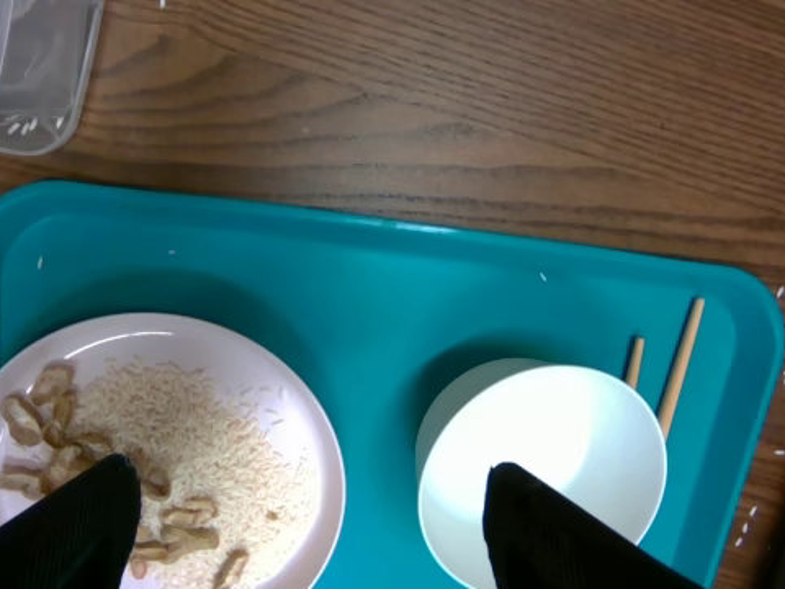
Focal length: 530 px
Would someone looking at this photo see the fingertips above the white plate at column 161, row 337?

No.

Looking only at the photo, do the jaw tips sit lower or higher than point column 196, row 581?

In the photo, the jaw tips appear higher than point column 196, row 581.

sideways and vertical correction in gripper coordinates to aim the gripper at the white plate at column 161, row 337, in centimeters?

Go 7.3 cm to the left and 5.8 cm down.

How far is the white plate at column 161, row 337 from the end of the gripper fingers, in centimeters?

Estimated at 17.6 cm.

